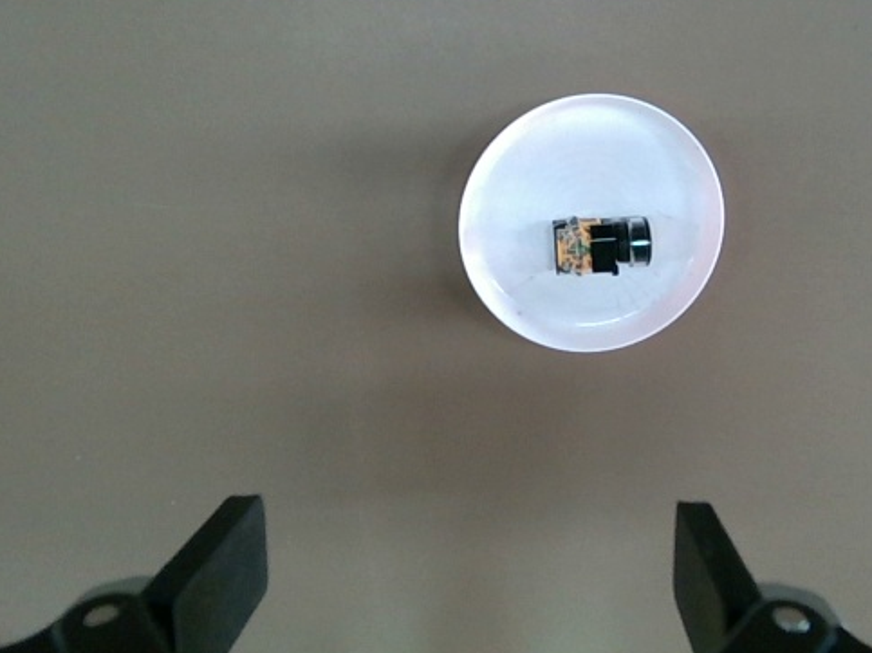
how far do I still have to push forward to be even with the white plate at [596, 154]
0.333 meters
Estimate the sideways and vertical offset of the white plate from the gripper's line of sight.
0.065 meters right, 0.098 meters up
